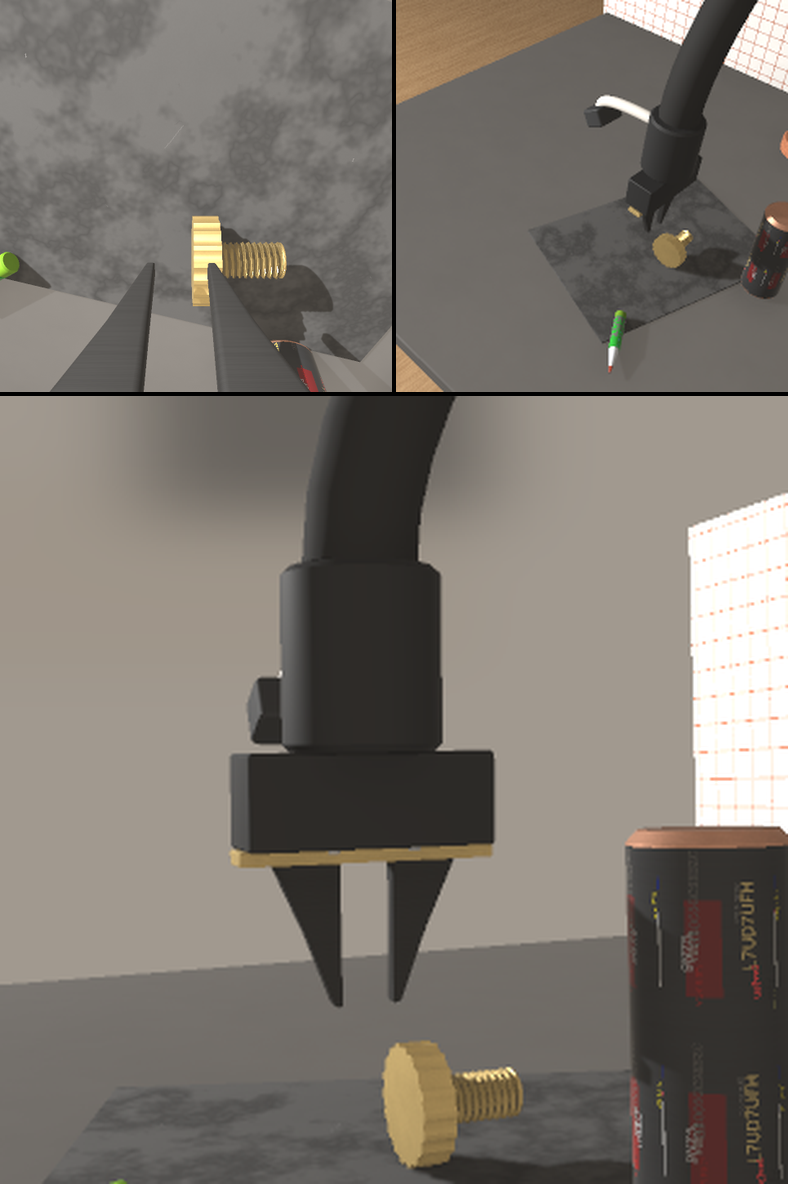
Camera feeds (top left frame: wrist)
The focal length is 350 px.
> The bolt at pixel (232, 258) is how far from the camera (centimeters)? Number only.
18.7
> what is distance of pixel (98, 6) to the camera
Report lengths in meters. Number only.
0.153
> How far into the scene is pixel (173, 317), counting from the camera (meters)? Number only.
0.246
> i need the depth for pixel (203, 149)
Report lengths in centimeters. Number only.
18.7
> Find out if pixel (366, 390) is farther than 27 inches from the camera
no
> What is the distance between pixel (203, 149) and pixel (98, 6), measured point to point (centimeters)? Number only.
8.3
